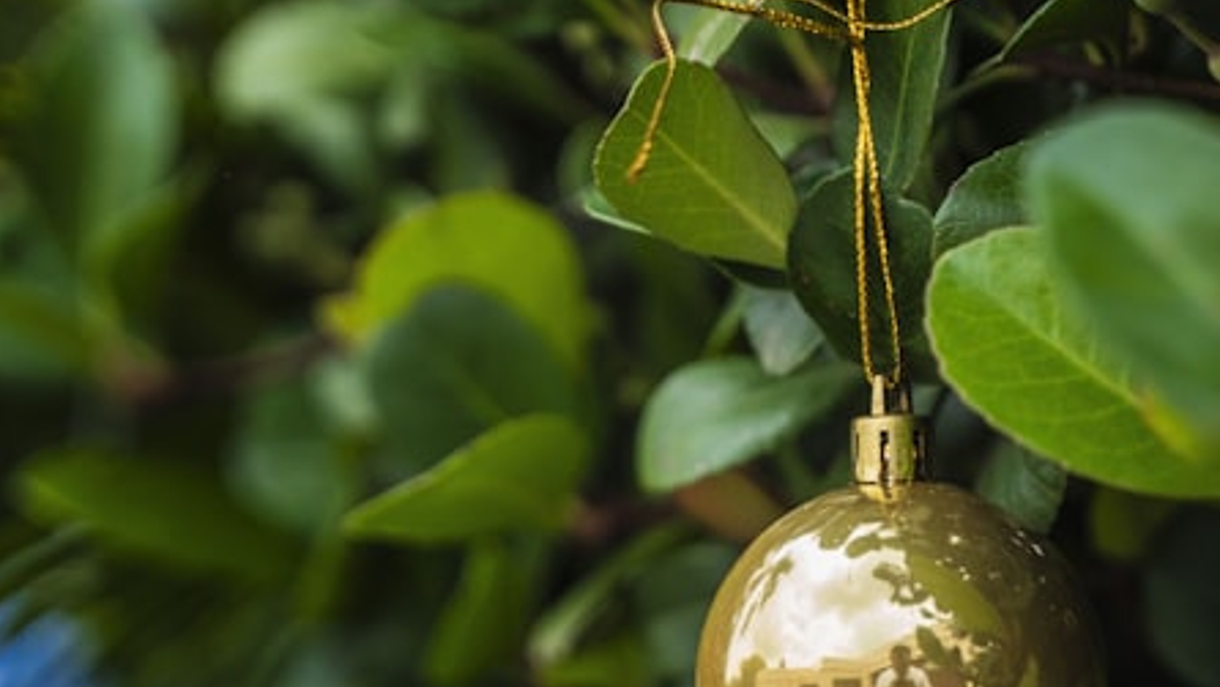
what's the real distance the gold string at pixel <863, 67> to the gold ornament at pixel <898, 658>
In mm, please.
Around 61 mm.

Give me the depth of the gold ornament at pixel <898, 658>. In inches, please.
Around 12 in.

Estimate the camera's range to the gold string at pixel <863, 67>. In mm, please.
The gold string at pixel <863, 67> sits about 321 mm away.

